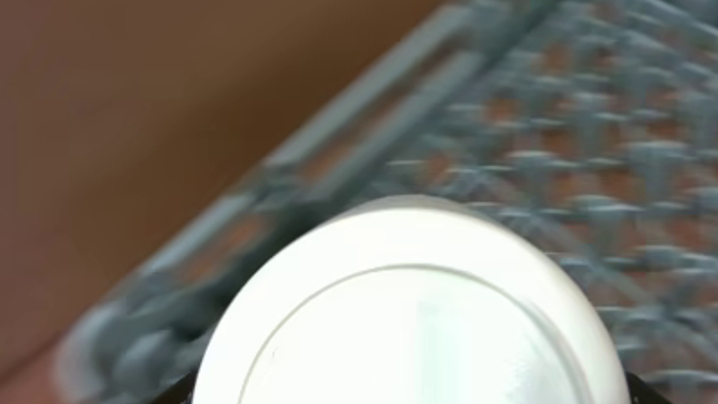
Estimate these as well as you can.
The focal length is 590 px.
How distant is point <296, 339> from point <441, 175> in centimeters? The distance is about 36.0 cm.
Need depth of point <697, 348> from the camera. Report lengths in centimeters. Depth: 32.7 cm.
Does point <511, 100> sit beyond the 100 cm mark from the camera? Nope
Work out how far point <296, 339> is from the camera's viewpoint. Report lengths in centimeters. Close to 7.6 cm.
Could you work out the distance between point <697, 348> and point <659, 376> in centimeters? Somewhere around 2.8 cm.
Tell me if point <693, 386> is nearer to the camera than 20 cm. Nope
